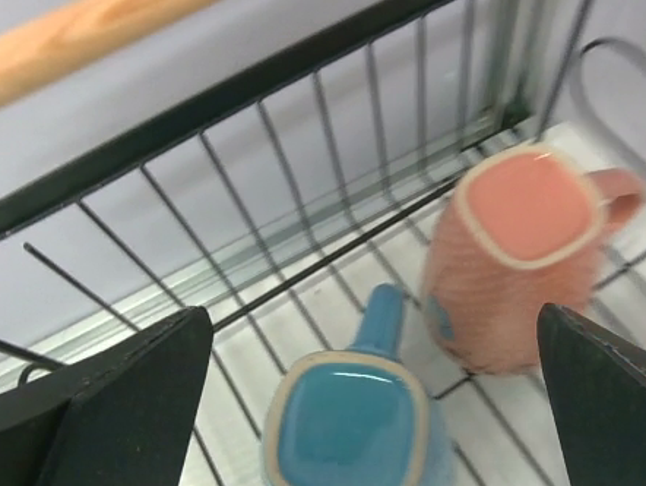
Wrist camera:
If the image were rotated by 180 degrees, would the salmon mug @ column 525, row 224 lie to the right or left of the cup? left
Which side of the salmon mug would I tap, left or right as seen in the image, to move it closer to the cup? right
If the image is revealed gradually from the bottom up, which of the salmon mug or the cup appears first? the cup
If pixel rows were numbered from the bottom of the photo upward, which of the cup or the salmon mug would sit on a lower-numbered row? the cup
